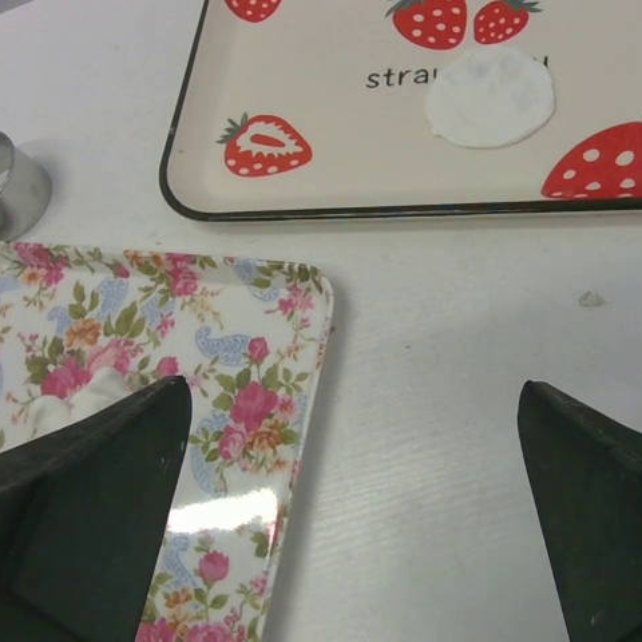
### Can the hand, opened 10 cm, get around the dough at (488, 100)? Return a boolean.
true

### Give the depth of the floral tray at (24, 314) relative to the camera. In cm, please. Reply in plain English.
Relative to the camera, the floral tray at (24, 314) sits at a depth of 36.9 cm.

